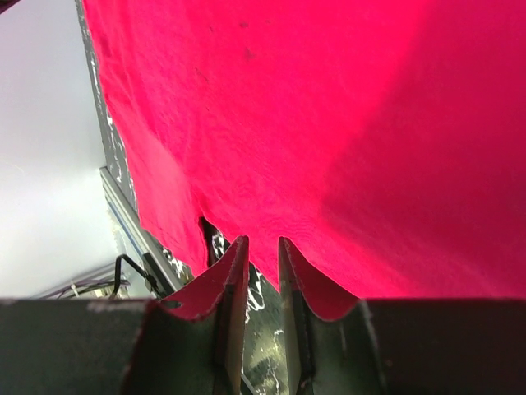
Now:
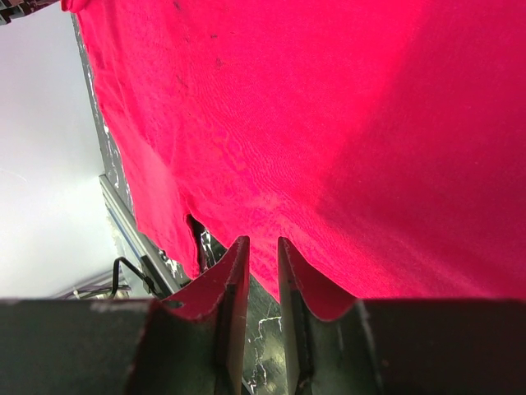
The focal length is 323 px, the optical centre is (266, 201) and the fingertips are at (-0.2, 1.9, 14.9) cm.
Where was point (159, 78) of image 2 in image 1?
[174, 69]
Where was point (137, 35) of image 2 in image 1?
[150, 21]
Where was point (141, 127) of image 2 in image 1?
[150, 120]
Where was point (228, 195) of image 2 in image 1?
[248, 199]
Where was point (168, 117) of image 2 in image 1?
[182, 112]
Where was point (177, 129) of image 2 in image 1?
[193, 126]
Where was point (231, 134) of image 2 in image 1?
[257, 134]
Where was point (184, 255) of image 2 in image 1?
[192, 257]
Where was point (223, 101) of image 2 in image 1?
[250, 97]
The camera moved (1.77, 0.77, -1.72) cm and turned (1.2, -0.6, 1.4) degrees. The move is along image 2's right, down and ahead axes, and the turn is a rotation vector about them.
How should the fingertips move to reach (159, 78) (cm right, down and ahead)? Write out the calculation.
In image 1: (174, 69)
Lens distortion: small
Without the rotation = (174, 69) rotated by (-1.2, 0.6, -1.4) degrees = (175, 79)
Parallax in x = 175 - 159 = 16 px
Pixels from centre = 175 - 266 = -91 px
Depth = (focal length * move right - pixels from centre * move ahead) / parallax = (323 * 1.77 - (-91) * (-1.72)) / 16 = (571.71 - 156.52) / 16 = 415.19 / 16 = 25.9 cm
Right of the camera = (x - centre x) * depth / focal length = (159 - 266) * 25.9 / 323 = -8.6 cm
Down from the camera = (y - centre y) * depth / focal length = (78 - 201) * 25.9 / 323 = -9.9 cm
From the fingertips = (right, down, depth) - fingertips = (-8.6, -9.9, 25.9) - (-0.2, 1.9, 14.9) = (-8.4, -11.8, 11.0) cm
Would closing now pinch that exact spot? no
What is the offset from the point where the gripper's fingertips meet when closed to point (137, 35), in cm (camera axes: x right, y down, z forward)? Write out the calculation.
In image 1: (150, 21)
Lens distortion: small
Without the rotation = (150, 21) rotated by (-1.2, 0.6, -1.4) degrees = (151, 33)
Parallax in x = 151 - 137 = 14 px
Pixels from centre = 151 - 266 = -115 px
Depth = (focal length * move right - pixels from centre * move ahead) / parallax = (323 * 1.77 - (-115) * (-1.72)) / 14 = (571.71 - 197.8) / 14 = 373.91 / 14 = 26.7 cm
Right of the camera: about -10.8 cm
Down from the camera: about -13.8 cm
From the fingertips = (right, down, depth) - fingertips = (-10.8, -13.8, 26.7) - (-0.2, 1.9, 14.9) = (-10.6, -15.7, 11.8) cm
Would closing now pinch that exact spot? no
